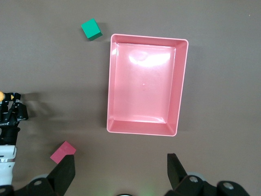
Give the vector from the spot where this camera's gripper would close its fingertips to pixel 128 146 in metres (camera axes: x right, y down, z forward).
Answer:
(-0.001, 0.141, 0.496)

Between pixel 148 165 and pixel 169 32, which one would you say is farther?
pixel 148 165

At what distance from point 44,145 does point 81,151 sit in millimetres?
156

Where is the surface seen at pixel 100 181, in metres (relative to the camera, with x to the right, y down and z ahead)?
(-0.135, 0.366, 0.693)

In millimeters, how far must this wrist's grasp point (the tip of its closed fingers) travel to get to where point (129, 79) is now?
461

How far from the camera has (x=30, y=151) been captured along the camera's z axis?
66.4 cm

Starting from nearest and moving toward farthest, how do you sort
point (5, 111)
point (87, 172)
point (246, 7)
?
point (5, 111) → point (246, 7) → point (87, 172)

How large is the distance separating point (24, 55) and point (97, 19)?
0.996ft

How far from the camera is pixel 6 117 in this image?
1.611 feet

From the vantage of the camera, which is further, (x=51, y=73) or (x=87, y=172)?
(x=87, y=172)

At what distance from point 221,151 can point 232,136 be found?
0.247ft

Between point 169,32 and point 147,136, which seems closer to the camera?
point 169,32

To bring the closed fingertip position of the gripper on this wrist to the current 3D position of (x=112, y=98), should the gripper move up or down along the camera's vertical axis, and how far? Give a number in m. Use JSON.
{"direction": "up", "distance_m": 0.060}

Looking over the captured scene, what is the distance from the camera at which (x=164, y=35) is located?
0.574 meters

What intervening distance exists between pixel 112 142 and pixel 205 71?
18.18 inches

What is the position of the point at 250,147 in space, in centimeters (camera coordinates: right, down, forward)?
(50.2, 20.7, 66.1)

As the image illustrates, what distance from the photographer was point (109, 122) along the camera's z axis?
22.01 inches

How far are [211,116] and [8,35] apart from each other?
83.4cm

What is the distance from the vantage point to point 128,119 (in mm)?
637

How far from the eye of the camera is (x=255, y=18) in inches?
22.14

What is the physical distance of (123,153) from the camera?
0.665m

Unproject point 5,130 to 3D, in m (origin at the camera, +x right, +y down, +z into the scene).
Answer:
(-0.392, 0.101, 0.488)

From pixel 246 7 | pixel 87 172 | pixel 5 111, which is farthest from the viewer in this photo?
pixel 87 172

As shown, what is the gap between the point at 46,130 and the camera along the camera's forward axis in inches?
25.40

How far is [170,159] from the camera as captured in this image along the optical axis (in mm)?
136

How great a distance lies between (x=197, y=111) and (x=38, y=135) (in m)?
0.656

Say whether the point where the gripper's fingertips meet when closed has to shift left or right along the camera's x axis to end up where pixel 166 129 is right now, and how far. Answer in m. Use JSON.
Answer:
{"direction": "right", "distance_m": 0.140}
